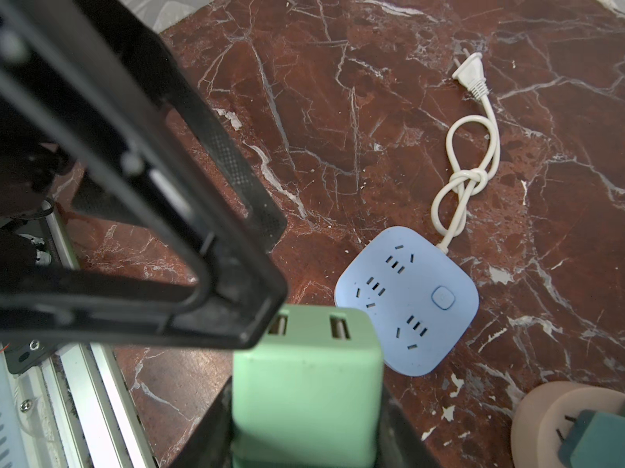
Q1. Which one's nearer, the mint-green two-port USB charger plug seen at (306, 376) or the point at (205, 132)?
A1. The mint-green two-port USB charger plug seen at (306, 376).

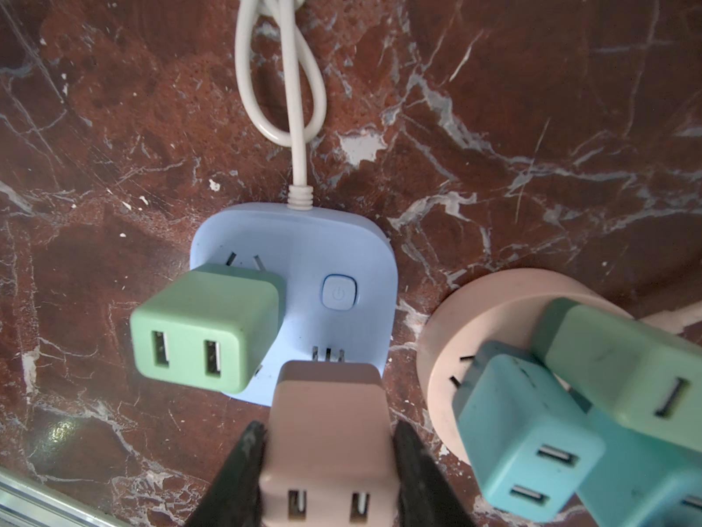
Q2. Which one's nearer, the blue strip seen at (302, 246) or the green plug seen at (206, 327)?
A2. The green plug.

